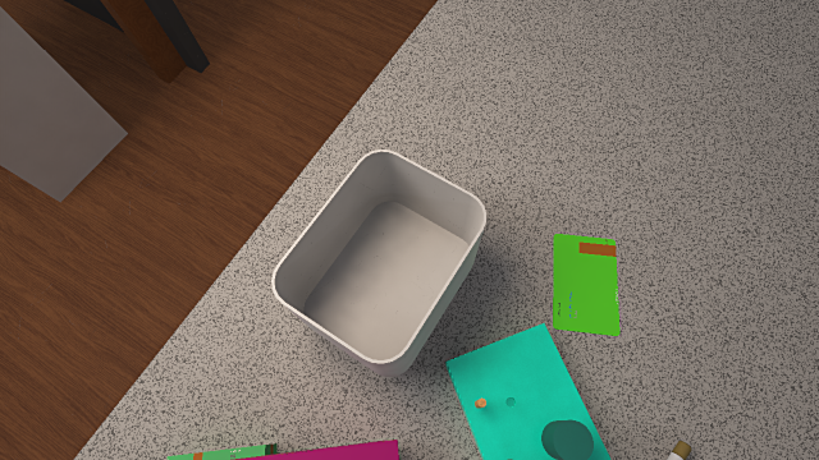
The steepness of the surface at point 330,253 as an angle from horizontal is 89 deg.
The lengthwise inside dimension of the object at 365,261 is 5 inches.
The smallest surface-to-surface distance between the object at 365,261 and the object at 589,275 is 3 inches.
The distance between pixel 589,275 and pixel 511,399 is 5 inches.
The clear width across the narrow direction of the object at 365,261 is 4 inches.
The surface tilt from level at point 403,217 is 0 deg.
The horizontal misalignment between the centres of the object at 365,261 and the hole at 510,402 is 5 inches.
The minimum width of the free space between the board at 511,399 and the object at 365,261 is 1 inch.
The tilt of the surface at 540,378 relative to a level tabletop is 0 deg.
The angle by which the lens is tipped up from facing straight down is 23 deg.
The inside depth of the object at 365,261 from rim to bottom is 3 inches.
